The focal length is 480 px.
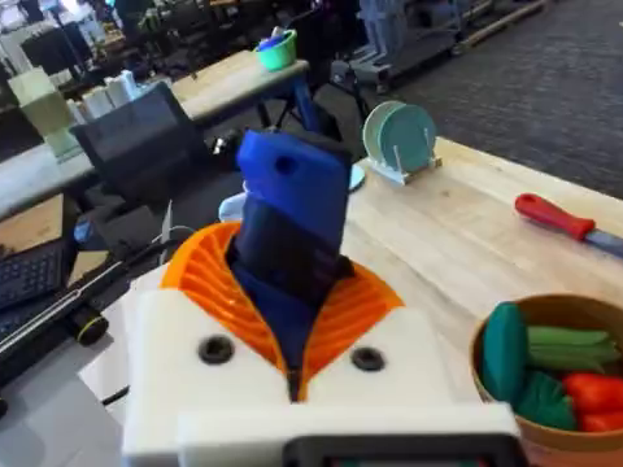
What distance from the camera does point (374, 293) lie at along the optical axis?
15.2 centimetres

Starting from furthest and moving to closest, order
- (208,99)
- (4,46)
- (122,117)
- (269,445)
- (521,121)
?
(4,46), (521,121), (208,99), (122,117), (269,445)

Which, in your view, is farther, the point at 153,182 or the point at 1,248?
the point at 153,182

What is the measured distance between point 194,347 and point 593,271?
22.28 inches

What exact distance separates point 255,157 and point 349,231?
25.39 inches

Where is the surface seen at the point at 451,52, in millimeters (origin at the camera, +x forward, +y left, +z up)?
(3997, -1156, 1511)

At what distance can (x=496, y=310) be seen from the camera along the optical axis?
16.49 inches

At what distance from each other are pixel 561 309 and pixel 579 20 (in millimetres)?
4185

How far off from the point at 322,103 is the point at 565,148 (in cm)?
196.9

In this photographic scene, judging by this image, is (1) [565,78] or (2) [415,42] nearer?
(1) [565,78]

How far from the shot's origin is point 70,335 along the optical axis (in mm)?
265

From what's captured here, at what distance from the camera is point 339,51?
13.033 feet

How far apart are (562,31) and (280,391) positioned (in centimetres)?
436.1

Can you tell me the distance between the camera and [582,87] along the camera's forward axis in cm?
286.4

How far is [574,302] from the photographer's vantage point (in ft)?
1.39

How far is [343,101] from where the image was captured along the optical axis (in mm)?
3741

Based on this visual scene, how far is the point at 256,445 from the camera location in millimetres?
91

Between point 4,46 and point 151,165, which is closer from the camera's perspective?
point 151,165

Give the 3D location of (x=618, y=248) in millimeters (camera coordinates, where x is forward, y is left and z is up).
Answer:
(566, -353, -17)

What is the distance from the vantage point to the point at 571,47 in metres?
3.39

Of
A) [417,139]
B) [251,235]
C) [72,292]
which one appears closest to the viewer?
[251,235]

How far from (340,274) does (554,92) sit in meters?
3.24

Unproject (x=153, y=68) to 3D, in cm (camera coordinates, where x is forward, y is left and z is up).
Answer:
(461.4, 156.6, 164.5)
